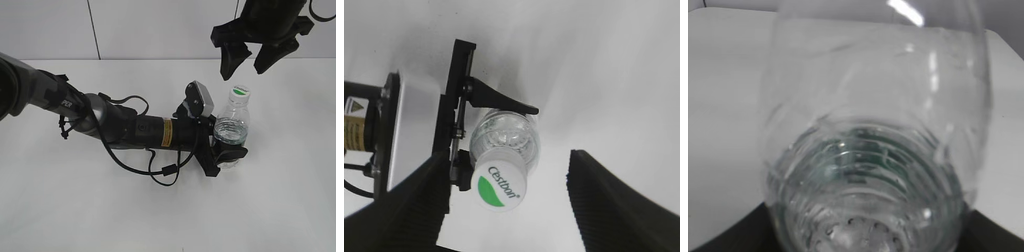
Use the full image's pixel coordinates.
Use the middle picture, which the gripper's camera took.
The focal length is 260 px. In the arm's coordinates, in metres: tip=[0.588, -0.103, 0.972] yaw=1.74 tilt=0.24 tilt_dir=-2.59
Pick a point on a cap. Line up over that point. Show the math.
Cap: at (499, 184)
Where the gripper would land: (514, 150)
Gap right in the picture ~ -0.008 m
Gap up in the picture ~ -0.017 m
Picture right, in the arm's axes = (cos(yaw), sin(yaw)) = (cos(1.74), sin(1.74)) = (-0.168, 0.986)
Picture up, in the arm's axes = (-sin(yaw), cos(yaw)) = (-0.986, -0.168)
Move = gap right * picture right + gap up * picture up = -0.008 * (-0.168, 0.986) + (-0.017) * (-0.986, -0.168) = (0.018, -0.005) m
Target = tip + move = (0.588, -0.103) + (0.018, -0.005) = (0.606, -0.108) m
Length of the move = sqrt(0.018**2 + (-0.005)**2) = 0.019 m
Lined up already (within 0.02 m)? 0.019 < 0.02, so yes
